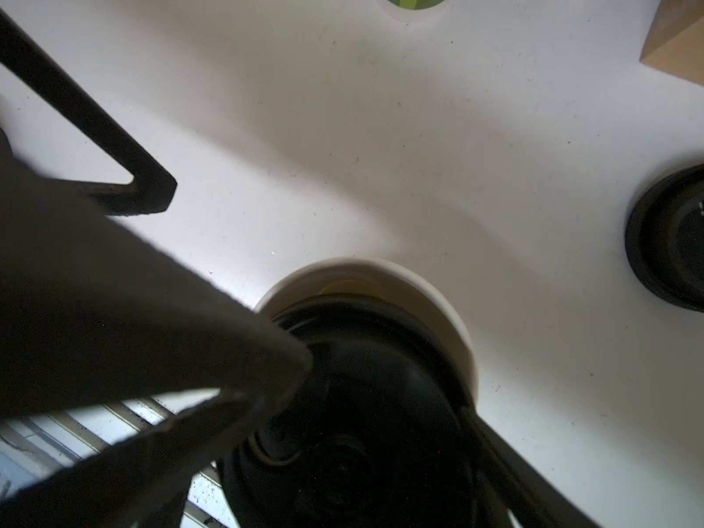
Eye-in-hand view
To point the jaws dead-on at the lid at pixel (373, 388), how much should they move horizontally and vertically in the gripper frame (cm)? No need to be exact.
1cm right, 2cm up
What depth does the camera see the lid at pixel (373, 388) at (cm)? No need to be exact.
8cm
